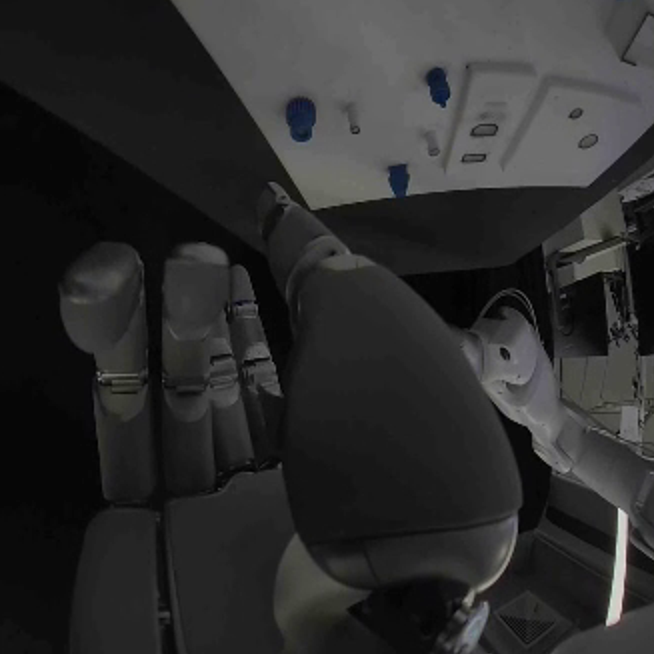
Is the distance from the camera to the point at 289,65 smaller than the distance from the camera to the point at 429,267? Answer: yes
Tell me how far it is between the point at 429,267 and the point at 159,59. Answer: 0.599 m
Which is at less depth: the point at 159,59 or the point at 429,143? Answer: the point at 159,59
